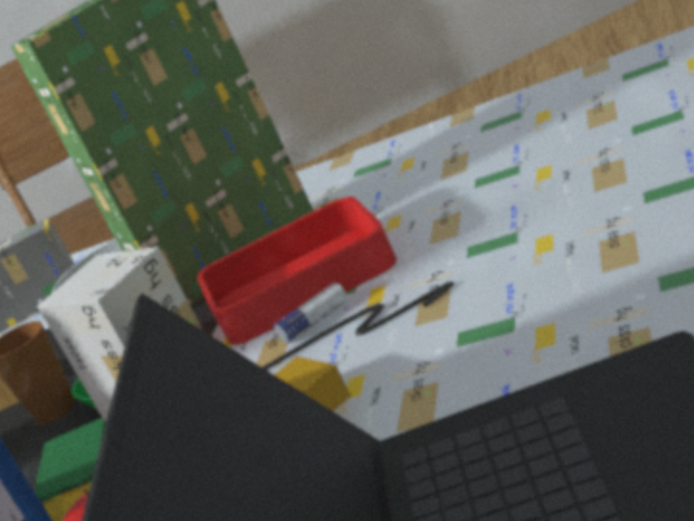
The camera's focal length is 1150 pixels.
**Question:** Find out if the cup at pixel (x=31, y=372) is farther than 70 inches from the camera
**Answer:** No.

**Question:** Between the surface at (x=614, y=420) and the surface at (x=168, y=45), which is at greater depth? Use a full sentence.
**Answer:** Measured from the camera, the farther of the surface at (x=614, y=420) and the surface at (x=168, y=45) is the surface at (x=168, y=45).

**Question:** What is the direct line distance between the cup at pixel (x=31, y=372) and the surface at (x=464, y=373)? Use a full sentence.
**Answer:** In the real scene, the cup at pixel (x=31, y=372) and the surface at (x=464, y=373) are separated by 17.0 inches, point to point.

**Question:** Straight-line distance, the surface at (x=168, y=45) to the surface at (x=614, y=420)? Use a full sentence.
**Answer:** The distance from the surface at (x=168, y=45) to the surface at (x=614, y=420) is 25.0 inches.

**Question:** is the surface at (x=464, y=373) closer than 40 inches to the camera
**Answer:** Yes.

